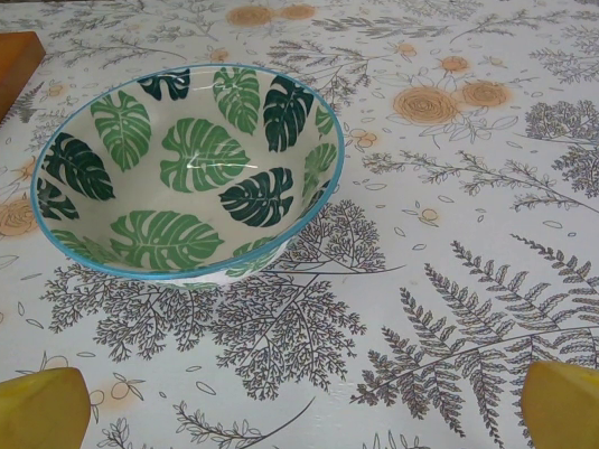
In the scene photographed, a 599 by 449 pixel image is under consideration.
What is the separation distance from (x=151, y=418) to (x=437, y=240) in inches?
5.67

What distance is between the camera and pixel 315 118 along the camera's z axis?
19.1 cm

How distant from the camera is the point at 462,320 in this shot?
181 millimetres

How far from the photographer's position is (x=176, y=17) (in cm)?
37.1

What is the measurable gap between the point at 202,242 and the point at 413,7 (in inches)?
11.49

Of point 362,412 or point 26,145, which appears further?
point 26,145

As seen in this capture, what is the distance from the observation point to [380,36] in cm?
33.6

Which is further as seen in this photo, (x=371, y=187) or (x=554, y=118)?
(x=554, y=118)

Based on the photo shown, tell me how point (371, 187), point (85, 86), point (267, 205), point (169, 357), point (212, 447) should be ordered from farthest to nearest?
point (85, 86)
point (371, 187)
point (267, 205)
point (169, 357)
point (212, 447)

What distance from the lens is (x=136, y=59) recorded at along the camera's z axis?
0.33 meters

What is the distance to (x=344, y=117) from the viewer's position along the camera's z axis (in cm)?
27.2

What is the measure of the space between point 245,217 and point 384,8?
0.854 feet

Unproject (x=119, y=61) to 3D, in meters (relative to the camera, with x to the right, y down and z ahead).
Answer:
(-0.136, -0.123, 0.327)

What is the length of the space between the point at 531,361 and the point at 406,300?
0.05 metres

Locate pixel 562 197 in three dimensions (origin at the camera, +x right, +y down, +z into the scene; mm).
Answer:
(135, -14, 222)

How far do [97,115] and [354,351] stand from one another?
152mm

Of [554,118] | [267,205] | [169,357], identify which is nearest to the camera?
[169,357]

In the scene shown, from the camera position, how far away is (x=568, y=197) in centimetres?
22.2

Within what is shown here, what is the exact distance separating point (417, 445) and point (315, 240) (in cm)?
9.7

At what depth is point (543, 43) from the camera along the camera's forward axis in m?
0.32

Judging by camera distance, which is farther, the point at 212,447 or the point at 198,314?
the point at 198,314

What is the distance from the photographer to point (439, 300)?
0.615 ft

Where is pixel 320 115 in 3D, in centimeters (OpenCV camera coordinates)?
(0.9, -4.7, 18.8)
